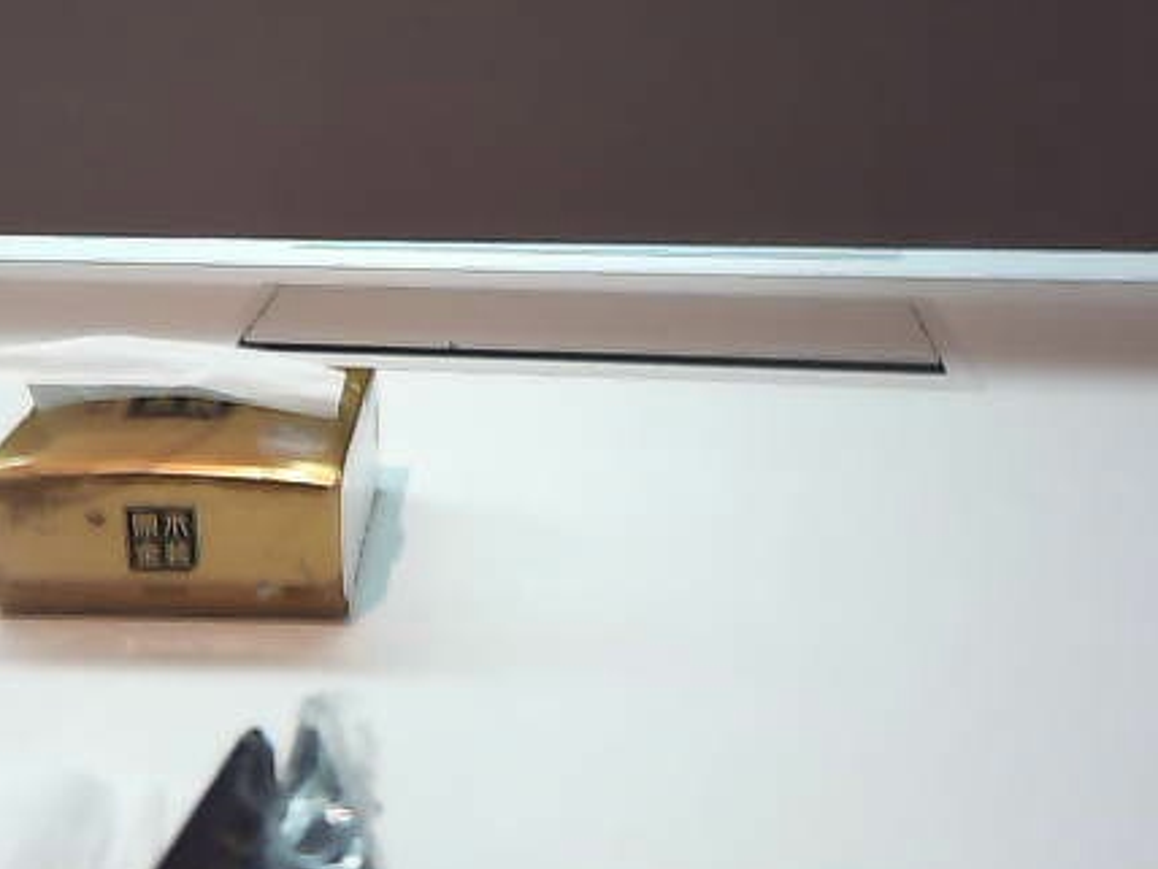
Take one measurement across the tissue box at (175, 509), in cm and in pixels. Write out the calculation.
True span: about 7.9 cm
Edge pixels: (175, 396), (175, 613)
Span in the image = 613 - 396 = 217 px
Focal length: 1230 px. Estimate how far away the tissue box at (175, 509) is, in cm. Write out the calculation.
Distance = focal length * true span / span in the image = 1230 * 7.9 / 217 = 44.8 cm
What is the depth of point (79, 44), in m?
0.76
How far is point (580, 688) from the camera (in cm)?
41.2
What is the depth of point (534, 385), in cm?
63.0
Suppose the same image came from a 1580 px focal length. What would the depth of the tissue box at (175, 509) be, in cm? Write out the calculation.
Distance = focal length * true span / span in the image = 1580 * 7.9 / 217 = 57.5 cm
